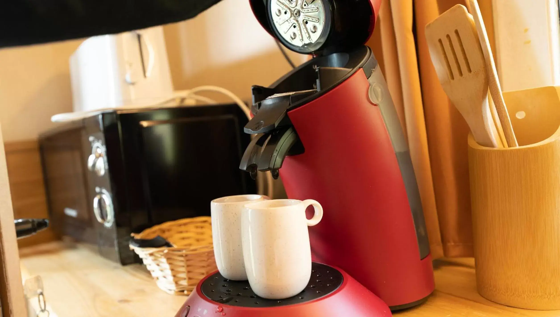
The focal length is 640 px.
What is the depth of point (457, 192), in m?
0.826
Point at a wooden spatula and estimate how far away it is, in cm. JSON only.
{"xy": [462, 70], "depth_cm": 68.6}
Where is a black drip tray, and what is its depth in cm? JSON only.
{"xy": [249, 297], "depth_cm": 65.8}
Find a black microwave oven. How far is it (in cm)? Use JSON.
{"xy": [141, 171], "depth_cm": 101.2}
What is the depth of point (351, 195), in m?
0.691
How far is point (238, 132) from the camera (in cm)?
110.6
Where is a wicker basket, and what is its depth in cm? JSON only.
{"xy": [180, 257], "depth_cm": 83.0}
